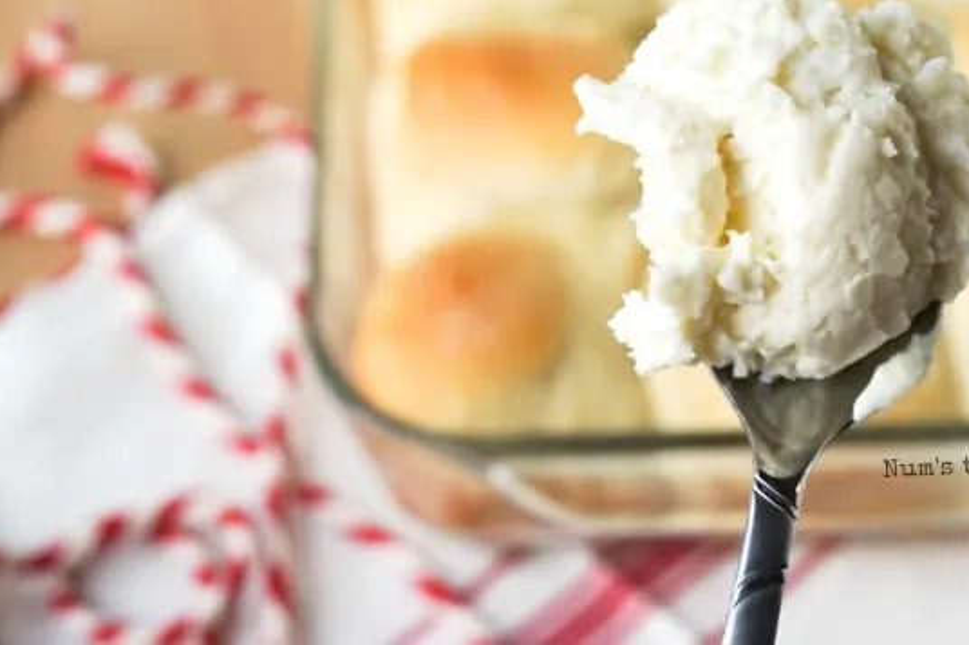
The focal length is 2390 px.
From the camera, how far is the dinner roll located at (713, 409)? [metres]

Depth: 0.519 metres.

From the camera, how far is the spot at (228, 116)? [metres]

Depth: 0.624 metres.

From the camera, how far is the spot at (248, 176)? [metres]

Depth: 0.610 metres.

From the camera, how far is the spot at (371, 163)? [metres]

Depth: 0.579 metres.

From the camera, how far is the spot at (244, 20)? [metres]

Depth: 0.643 metres.

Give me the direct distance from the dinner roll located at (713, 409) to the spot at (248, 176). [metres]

Best guess: 0.156 metres.

